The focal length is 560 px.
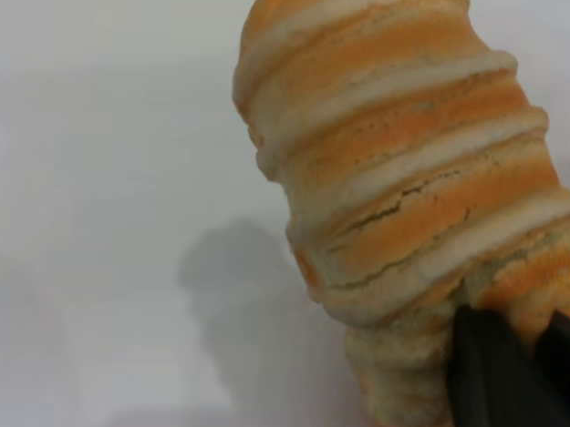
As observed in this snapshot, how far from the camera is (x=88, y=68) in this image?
1.114 ft

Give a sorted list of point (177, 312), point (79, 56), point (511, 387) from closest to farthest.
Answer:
1. point (511, 387)
2. point (177, 312)
3. point (79, 56)

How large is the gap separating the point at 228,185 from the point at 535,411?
0.253m

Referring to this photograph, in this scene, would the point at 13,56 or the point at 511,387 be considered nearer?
the point at 511,387

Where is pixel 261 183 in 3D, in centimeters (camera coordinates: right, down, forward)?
(-1.4, -1.8, 32.8)

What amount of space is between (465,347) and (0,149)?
27.6 centimetres

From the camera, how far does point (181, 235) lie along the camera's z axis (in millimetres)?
303

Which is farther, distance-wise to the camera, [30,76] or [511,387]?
[30,76]

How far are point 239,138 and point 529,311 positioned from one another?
247mm

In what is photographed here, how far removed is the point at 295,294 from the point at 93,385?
10.8 cm

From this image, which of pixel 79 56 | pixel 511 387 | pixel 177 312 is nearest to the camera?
pixel 511 387

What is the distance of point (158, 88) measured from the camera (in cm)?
34.3

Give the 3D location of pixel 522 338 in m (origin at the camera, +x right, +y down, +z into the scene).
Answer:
(0.047, 0.025, 0.110)

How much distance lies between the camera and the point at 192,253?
0.300 m

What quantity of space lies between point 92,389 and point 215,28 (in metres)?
0.239

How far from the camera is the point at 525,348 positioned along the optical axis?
10.7 centimetres

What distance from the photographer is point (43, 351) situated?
0.870ft

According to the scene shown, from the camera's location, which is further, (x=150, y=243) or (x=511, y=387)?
(x=150, y=243)

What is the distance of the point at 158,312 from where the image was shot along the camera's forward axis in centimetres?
28.3

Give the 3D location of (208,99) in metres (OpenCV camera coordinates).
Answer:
(-0.047, -0.070, 0.347)

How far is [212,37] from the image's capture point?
1.220ft

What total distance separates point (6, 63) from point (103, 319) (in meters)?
0.166

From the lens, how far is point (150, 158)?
32.1cm
